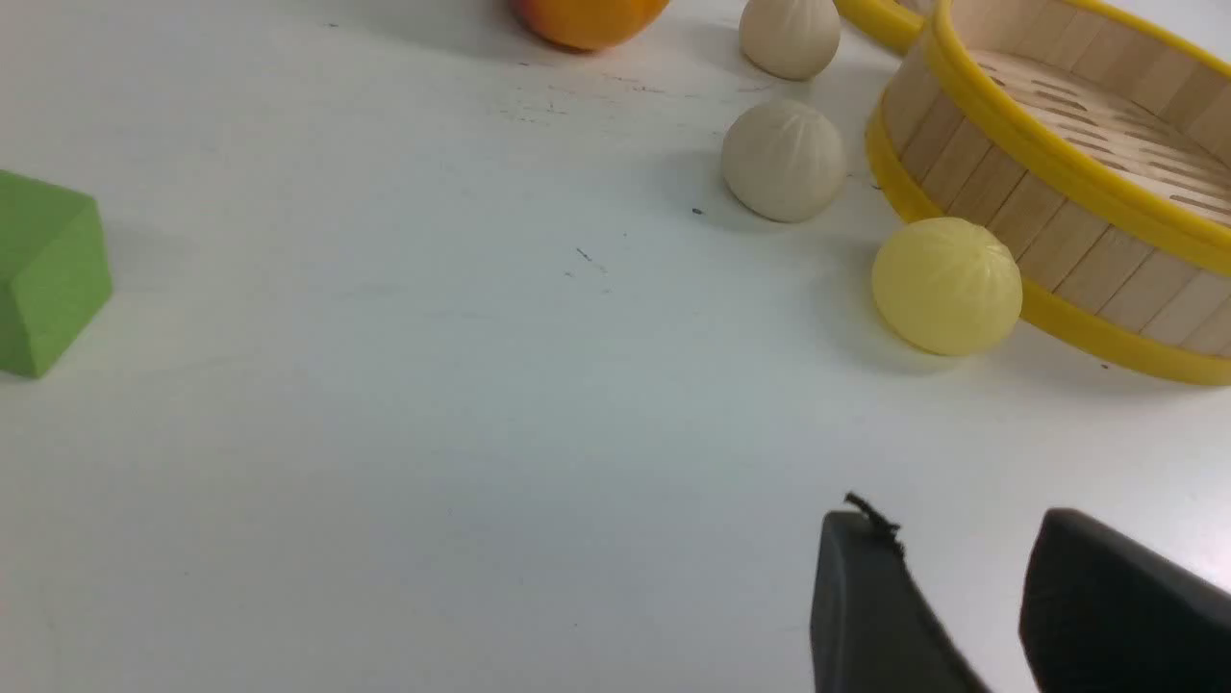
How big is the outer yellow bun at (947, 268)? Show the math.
Physical size ≈ 5.0 cm
Edges: (947, 218), (947, 354)
Apparent size = 354 - 218 = 136 px
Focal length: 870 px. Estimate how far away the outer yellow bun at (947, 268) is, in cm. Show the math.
Depth = focal length · physical size / apparent size = 870 · 5.0 / 136 = 32.0 cm
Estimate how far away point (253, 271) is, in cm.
25.9
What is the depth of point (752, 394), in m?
0.28
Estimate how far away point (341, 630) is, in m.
0.19
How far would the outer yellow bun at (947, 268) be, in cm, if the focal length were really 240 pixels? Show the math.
Depth = focal length · physical size / apparent size = 240 · 5.0 / 136 = 8.8 cm
